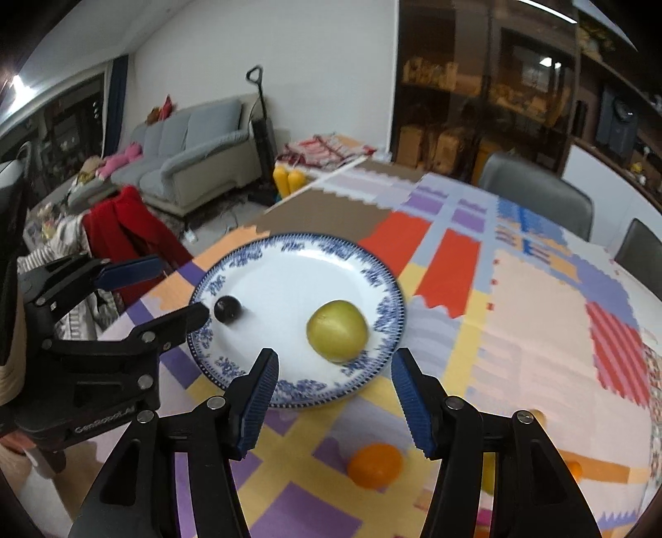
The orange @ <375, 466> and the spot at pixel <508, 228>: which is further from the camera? the spot at pixel <508, 228>
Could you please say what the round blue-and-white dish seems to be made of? It seems to be made of glazed ceramic or a similar material.
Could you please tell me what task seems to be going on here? Sorting fruit onto a plate
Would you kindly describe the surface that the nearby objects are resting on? They are on a table covered with a colourful patterned cloth, in what looks like a living and dining area.
